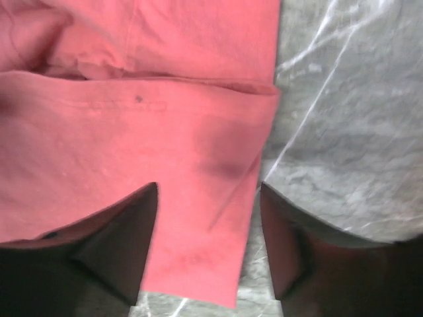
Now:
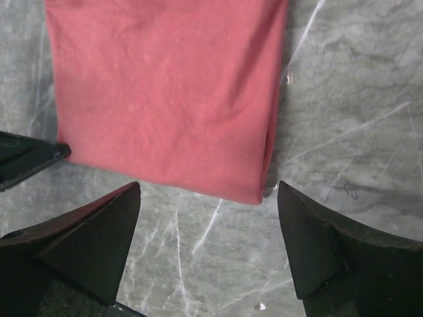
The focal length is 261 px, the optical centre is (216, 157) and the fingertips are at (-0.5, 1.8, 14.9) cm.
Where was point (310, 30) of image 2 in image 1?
[279, 163]
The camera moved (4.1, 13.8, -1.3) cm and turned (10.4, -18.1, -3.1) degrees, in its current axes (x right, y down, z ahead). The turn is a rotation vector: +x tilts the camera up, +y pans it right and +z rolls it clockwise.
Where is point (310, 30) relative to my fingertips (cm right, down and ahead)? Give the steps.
Match in image 1: (279, 163)
Lens distortion: small
Without the rotation = (279, 163) rotated by (-10.4, 18.1, 3.1) degrees = (378, 222)
Parallax in y = 222 − 30 = 192 px
Pixels from centre = 222 − 157 = 65 px
Depth = (focal length × move down − pixels from centre × move ahead) / parallax = (261 × 13.8 − 65 × (-1.3)) / 192 = (3601.8 − (-84.5)) / 192 = 3686.3 / 192 = 19.2 cm
Right of the camera ≈ 7.0 cm
Down from the camera ≈ -9.5 cm
From the fingertips = (right, down, depth) − fingertips = (7.0, -9.5, 19.2) − (-0.5, 1.8, 14.9) = (7.5, -11.3, 4.3) cm
Would the fingertips close on that exact spot? no
